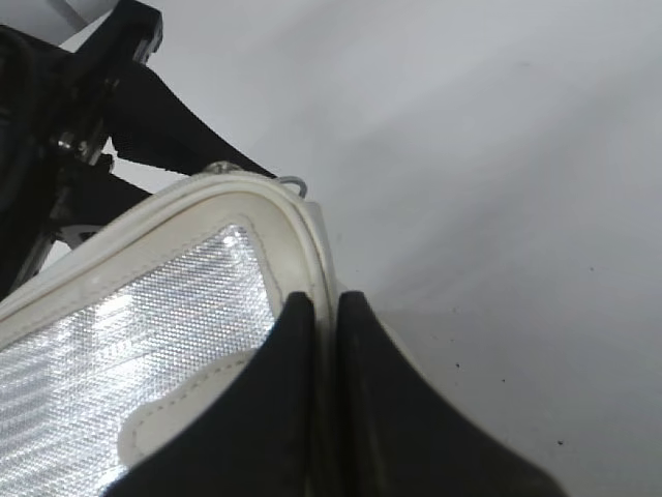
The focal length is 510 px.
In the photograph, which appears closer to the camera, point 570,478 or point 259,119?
point 570,478

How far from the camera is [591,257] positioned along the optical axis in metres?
0.226

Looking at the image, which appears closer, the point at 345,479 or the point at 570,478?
the point at 345,479

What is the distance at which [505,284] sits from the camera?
235mm

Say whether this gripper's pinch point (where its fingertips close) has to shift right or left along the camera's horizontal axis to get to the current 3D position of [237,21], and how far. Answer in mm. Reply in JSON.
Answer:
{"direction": "left", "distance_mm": 78}

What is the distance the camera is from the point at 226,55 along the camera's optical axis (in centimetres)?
40.8

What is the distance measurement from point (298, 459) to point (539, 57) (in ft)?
0.907

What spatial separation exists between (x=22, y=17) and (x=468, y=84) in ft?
1.723

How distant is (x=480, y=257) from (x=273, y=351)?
17.4 centimetres

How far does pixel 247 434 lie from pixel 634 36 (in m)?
0.288

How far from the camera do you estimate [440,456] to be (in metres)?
0.062

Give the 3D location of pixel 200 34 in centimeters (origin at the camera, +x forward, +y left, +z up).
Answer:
(43.9, 11.4, 16.8)

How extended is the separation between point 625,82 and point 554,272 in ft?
0.348

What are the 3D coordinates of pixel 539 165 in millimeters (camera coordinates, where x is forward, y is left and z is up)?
(252, -102, 32)

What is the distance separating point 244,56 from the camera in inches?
15.63

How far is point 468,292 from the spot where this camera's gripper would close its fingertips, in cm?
13.5

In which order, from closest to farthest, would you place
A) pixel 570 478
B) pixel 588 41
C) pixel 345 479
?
1. pixel 345 479
2. pixel 570 478
3. pixel 588 41

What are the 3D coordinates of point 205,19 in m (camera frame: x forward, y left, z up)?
(0.447, 0.112, 0.184)

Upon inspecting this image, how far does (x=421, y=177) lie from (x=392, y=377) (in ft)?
0.671

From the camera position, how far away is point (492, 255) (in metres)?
0.242

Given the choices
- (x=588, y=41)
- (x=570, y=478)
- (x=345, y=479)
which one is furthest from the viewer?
(x=588, y=41)

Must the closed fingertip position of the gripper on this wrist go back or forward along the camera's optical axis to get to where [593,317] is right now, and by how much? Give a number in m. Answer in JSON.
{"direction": "forward", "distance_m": 0.095}

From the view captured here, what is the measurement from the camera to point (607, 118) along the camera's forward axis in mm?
249

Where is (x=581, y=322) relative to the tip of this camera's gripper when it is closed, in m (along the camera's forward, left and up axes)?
(0.095, -0.106, -0.014)

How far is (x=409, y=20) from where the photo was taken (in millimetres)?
340

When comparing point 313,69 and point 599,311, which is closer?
point 599,311

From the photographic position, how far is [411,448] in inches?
2.51
